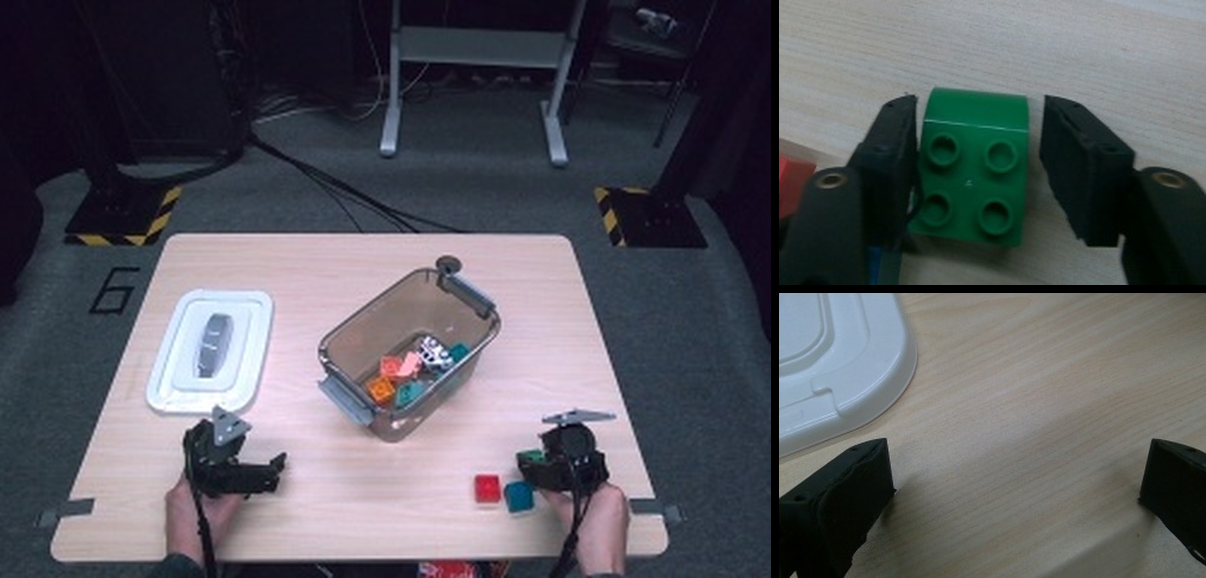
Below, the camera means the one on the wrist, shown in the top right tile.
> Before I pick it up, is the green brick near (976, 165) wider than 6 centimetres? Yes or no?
no
